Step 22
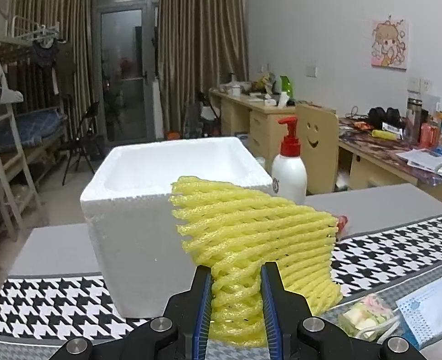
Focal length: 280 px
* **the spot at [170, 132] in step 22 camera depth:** 345.2 centimetres
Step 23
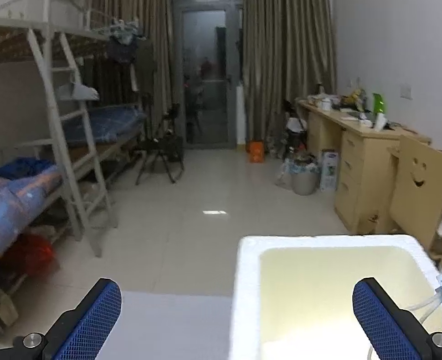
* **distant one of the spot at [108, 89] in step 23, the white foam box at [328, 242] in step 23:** the spot at [108, 89] in step 23
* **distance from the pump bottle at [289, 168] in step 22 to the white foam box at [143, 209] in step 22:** 20.7 centimetres
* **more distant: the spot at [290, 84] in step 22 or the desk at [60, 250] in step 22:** the spot at [290, 84] in step 22
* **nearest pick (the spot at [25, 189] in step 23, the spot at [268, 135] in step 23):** the spot at [25, 189] in step 23
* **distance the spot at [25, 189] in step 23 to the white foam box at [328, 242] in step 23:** 152.3 centimetres
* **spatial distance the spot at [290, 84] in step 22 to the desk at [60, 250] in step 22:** 254.3 centimetres
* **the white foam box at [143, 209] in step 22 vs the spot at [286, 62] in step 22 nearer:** the white foam box at [143, 209] in step 22
